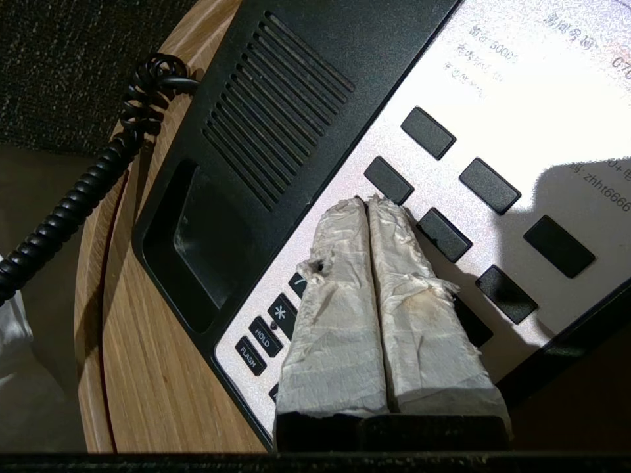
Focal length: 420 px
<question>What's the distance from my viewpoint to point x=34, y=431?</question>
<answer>Depth: 0.460 m.</answer>
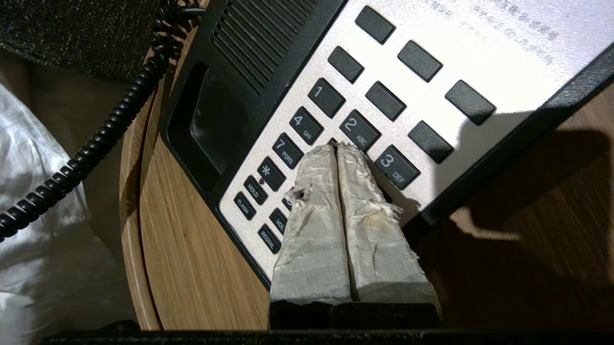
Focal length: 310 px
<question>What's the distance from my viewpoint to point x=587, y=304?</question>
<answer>Depth: 0.124 m.</answer>
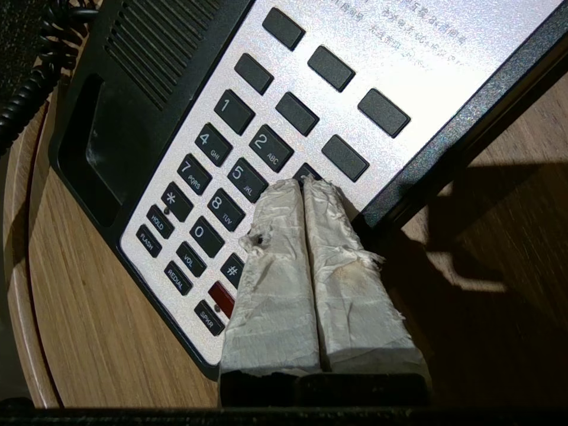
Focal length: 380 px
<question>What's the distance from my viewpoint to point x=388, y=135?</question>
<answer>Depth: 0.113 m.</answer>
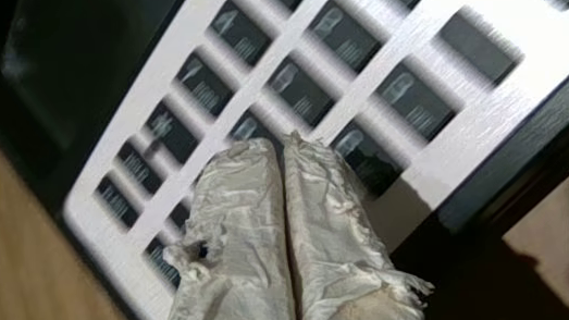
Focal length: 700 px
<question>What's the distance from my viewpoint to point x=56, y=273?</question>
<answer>Depth: 0.235 m.</answer>
